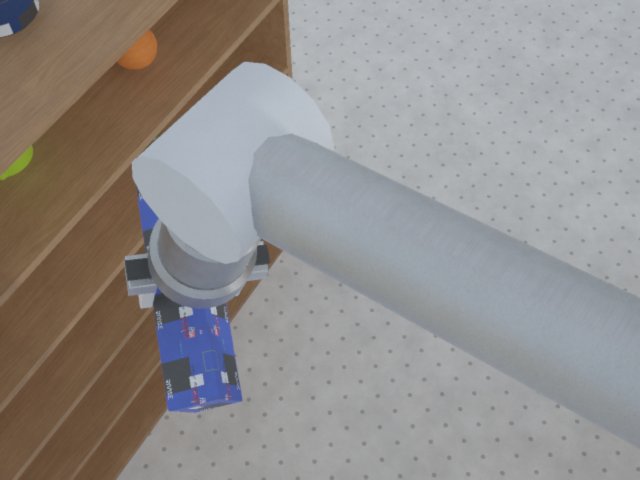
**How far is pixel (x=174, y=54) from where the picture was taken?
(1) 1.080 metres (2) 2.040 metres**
1

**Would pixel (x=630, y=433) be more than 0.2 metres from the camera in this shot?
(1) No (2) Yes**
2

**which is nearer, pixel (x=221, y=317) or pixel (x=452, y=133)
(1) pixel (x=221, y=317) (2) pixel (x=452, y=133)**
1

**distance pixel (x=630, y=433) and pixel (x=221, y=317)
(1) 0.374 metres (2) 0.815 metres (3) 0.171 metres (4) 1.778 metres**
1

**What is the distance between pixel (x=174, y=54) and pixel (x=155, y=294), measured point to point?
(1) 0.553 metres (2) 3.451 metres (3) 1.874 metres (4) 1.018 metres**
1

